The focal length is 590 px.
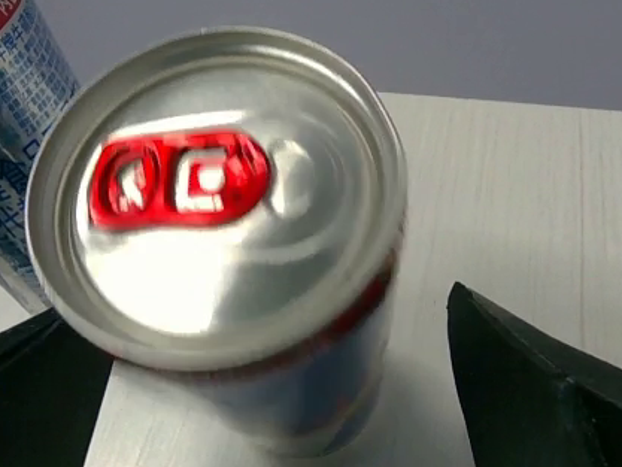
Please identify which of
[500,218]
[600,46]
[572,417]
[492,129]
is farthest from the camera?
[600,46]

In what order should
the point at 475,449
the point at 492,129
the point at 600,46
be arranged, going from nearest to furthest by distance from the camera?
the point at 475,449 < the point at 492,129 < the point at 600,46

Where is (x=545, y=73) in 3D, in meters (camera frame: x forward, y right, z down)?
(0.405, 0.162, -0.110)

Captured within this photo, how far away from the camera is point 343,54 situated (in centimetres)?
44.5

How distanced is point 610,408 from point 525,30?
14.29 inches

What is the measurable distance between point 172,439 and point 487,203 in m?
0.145

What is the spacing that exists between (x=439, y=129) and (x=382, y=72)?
0.671ft

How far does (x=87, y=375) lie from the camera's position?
128 mm

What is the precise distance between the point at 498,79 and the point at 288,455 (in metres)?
0.331

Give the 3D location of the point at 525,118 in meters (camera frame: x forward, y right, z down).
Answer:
(0.255, 0.093, -0.050)

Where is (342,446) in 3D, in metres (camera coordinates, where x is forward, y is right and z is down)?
(0.179, 0.009, 0.065)

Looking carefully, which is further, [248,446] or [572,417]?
[248,446]

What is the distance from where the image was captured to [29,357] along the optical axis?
0.102 metres

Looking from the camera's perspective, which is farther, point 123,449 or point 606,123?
point 606,123

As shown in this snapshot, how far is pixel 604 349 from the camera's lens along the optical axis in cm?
19.1

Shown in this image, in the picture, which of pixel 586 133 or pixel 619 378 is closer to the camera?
pixel 619 378

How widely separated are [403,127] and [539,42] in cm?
18.6

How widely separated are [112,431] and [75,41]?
0.437 meters

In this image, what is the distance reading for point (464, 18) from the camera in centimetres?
39.0

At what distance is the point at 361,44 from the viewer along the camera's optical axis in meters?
0.432

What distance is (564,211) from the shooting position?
8.84 inches

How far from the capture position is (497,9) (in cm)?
37.8

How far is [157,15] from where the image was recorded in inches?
18.58
